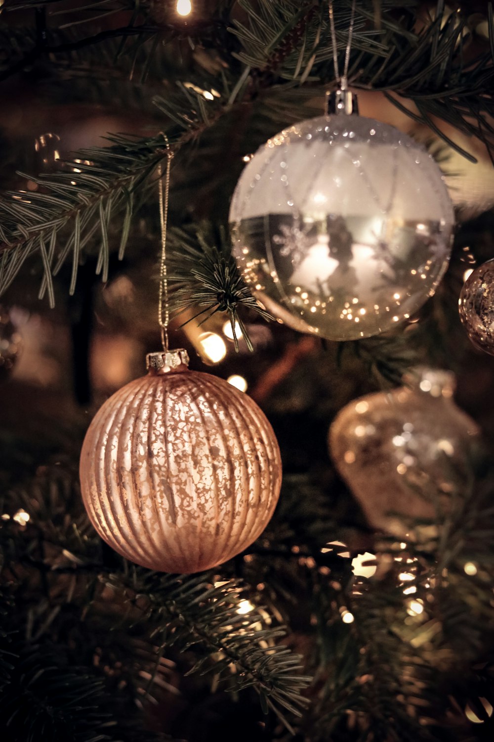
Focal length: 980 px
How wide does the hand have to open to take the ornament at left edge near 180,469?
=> About 73mm, judging by the image.
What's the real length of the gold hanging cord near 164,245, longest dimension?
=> It measures roughly 85mm.
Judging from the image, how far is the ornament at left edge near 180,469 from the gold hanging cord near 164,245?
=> Somewhere around 87mm.
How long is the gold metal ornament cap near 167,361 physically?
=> I'd say 16mm.
